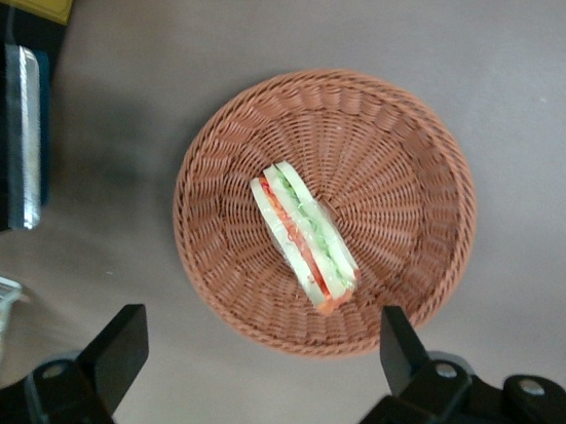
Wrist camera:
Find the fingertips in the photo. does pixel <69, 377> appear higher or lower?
In the photo, pixel <69, 377> appears lower than the fingertips.
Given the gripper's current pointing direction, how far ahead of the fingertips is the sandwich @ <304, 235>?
Still 19.1 cm.
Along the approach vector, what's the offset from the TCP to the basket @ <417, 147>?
The basket @ <417, 147>: 24.1 cm.
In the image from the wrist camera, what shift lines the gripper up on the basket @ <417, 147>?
I'd say 13.3 cm to the right and 4.8 cm up.
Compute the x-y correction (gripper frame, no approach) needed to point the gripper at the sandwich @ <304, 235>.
The in-plane displacement from the gripper axis to the sandwich @ <304, 235> amounts to 2.0 cm to the right and 2.7 cm down.
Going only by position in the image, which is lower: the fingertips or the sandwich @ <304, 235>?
The fingertips are lower in the image.
